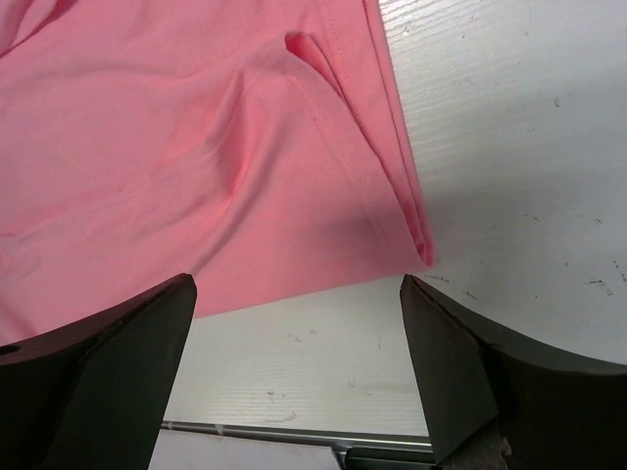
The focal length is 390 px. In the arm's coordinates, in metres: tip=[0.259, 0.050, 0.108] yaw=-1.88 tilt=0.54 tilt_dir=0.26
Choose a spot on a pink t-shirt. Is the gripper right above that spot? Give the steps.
Pink t-shirt: pixel (217, 141)
Spot straight below the gripper: (353, 204)
Offset right in the picture ≈ -0.088 m
Offset up in the picture ≈ 0.033 m
Picture right, in the arm's axes = (cos(yaw), sin(yaw)) = (cos(-1.88), sin(-1.88)) = (-0.304, -0.953)
Picture up, in the arm's axes = (-sin(yaw), cos(yaw)) = (0.953, -0.304)
Move = offset right · picture right + offset up · picture up = -0.088 · (-0.304, -0.953) + 0.033 · (0.953, -0.304) = (0.058, 0.074) m
Goal = tip + move = (0.259, 0.050) + (0.058, 0.074) = (0.317, 0.124) m
Distance to move = √(0.058² + 0.074²) = 0.094 m
Lined up (within 0.02 m)? 0.094 ≥ 0.02, so no
